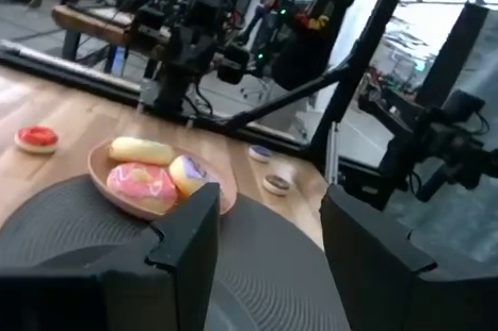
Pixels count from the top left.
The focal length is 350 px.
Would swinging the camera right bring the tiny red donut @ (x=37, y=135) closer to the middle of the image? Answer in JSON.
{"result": "no"}
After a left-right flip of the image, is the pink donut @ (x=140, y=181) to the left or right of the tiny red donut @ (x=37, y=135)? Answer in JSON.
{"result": "left"}
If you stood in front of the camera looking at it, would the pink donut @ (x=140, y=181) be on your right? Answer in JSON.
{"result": "yes"}
